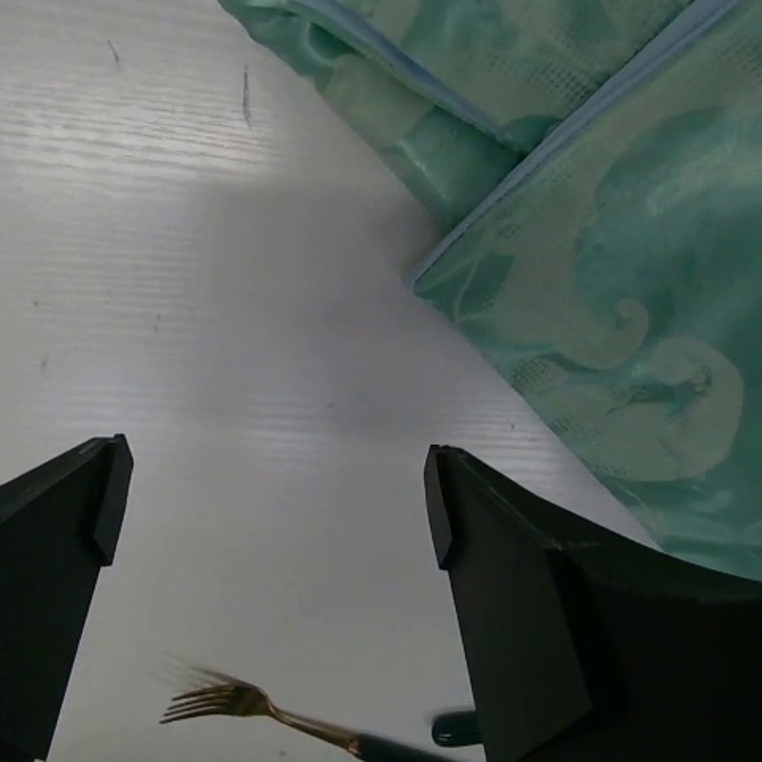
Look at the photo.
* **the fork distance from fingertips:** 233 mm
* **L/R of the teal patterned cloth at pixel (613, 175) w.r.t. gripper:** Right
